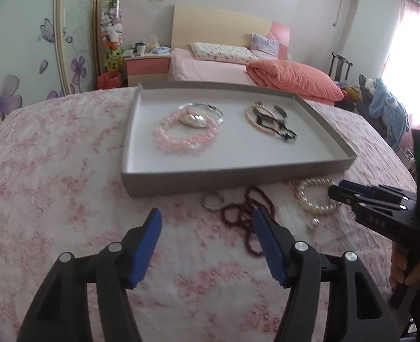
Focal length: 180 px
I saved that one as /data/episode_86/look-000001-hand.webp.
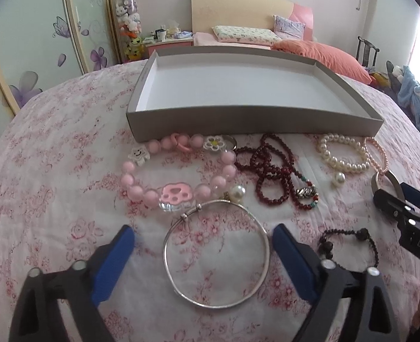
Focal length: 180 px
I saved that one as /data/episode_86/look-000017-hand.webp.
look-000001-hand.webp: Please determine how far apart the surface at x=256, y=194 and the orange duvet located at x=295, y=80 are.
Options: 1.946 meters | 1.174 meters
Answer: 1.174 meters
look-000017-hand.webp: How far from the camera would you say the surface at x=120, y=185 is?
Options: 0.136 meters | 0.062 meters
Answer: 0.136 meters
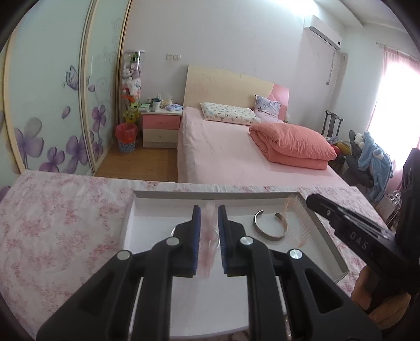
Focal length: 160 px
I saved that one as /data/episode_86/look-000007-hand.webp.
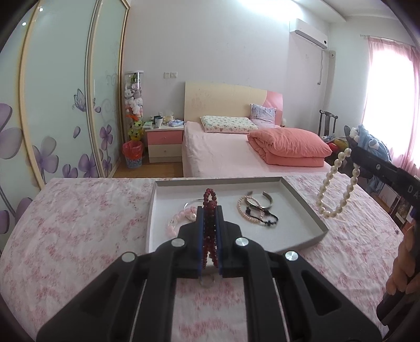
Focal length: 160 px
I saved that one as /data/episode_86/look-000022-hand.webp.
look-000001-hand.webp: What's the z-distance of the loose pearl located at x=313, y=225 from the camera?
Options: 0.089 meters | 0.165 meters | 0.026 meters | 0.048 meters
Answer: 0.165 meters
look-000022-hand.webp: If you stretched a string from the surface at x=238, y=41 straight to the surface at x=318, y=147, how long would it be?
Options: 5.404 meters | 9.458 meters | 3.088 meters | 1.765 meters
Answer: 1.765 meters
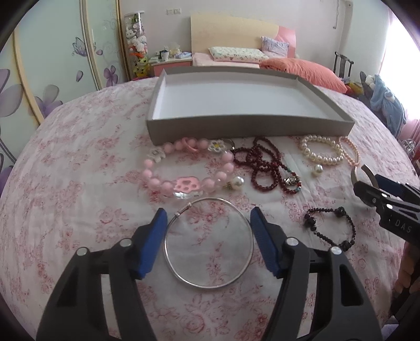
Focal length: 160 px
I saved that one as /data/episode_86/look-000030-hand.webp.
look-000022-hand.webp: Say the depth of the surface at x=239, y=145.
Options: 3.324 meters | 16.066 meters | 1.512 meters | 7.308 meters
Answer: 1.512 meters
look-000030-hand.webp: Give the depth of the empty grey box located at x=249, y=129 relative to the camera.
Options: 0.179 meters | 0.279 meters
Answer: 0.179 meters
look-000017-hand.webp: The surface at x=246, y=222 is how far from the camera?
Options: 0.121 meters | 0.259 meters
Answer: 0.121 meters
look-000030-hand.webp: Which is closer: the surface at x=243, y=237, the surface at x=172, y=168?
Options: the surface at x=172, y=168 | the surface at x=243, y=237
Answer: the surface at x=243, y=237
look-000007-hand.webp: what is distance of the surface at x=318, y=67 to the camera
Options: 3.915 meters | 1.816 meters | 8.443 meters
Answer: 1.816 meters
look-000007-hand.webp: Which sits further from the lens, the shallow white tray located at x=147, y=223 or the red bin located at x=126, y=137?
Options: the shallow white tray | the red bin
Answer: the red bin
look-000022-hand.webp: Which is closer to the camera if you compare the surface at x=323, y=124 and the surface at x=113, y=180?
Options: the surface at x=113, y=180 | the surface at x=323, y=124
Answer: the surface at x=113, y=180
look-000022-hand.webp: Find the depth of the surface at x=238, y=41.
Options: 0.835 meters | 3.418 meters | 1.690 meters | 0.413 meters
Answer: 1.690 meters
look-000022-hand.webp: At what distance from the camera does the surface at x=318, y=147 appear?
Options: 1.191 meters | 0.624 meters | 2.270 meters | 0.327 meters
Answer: 1.191 meters
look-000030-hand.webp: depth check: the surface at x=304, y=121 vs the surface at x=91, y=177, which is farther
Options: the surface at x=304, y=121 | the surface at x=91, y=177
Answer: the surface at x=304, y=121
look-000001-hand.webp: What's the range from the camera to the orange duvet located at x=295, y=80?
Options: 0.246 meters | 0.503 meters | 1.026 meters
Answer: 1.026 meters
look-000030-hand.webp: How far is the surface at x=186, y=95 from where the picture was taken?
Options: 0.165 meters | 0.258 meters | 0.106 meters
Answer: 0.258 meters
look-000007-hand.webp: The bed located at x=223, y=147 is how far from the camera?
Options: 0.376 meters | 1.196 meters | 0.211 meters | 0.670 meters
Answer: 1.196 meters
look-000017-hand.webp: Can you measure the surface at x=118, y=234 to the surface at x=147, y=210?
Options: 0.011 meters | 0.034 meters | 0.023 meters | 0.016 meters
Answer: 0.034 meters
